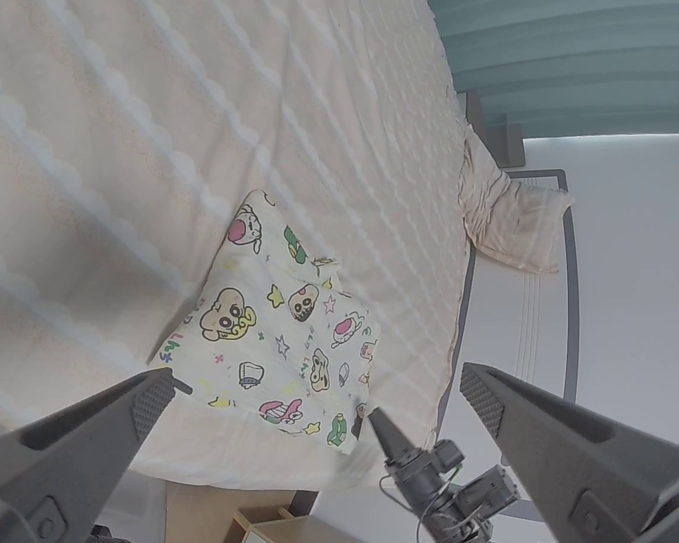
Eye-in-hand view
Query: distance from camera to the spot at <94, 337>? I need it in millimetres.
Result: 185 millimetres.
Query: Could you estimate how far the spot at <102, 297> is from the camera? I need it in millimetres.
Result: 188 millimetres.
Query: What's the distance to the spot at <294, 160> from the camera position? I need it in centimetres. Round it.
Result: 35 centimetres.
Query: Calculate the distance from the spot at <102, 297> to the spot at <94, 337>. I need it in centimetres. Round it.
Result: 3 centimetres.
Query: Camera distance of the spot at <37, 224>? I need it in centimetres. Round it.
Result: 14 centimetres.
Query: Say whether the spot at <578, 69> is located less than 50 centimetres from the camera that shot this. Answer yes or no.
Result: No.
